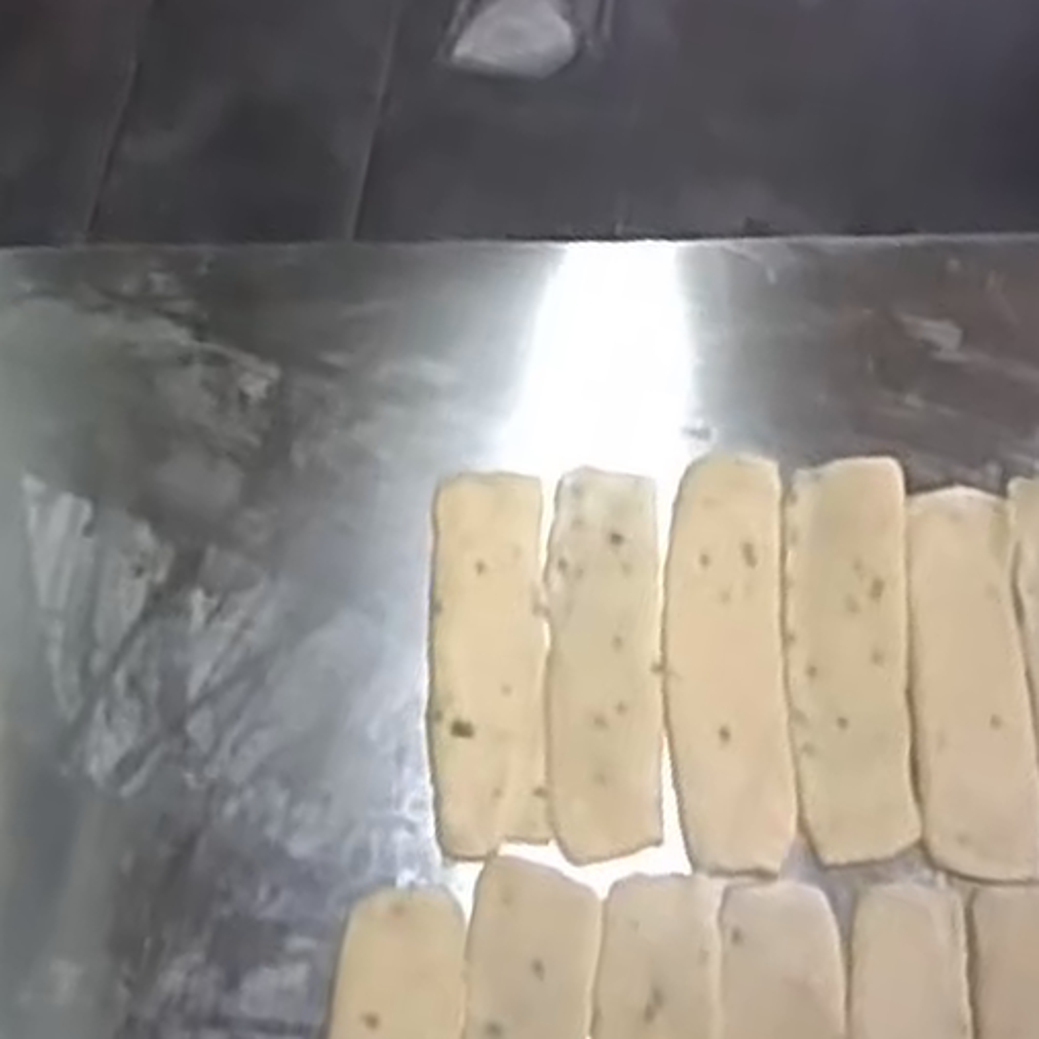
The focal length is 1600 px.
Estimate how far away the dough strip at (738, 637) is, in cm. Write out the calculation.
Endpoints: (714, 453), (736, 875)
Physical size: about 20.5 cm
Size in pixels = sqrt((736 - 714)^2 + (875 - 453)^2) = 423 px
Depth = focal length * physical size / size in pixels = 1600 * 20.5 / 423 = 77.5 cm
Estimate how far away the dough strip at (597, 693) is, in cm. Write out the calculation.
Endpoints: (604, 473), (602, 863)
Physical size: about 18.9 cm
Size in pixels = sqrt((604 - 602)^2 + (863 - 473)^2) = 390 px
Depth = focal length * physical size / size in pixels = 1600 * 18.9 / 390 = 77.5 cm
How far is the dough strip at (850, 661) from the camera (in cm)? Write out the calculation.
Endpoints: (839, 461), (858, 864)
Physical size: about 19.6 cm
Size in pixels = sqrt((858 - 839)^2 + (864 - 461)^2) = 403 px
Depth = focal length * physical size / size in pixels = 1600 * 19.6 / 403 = 77.8 cm
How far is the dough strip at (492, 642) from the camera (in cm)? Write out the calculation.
Endpoints: (482, 473), (480, 860)
Physical size: about 18.8 cm
Size in pixels = sqrt((482 - 480)^2 + (860 - 473)^2) = 387 px
Depth = focal length * physical size / size in pixels = 1600 * 18.8 / 387 = 77.7 cm
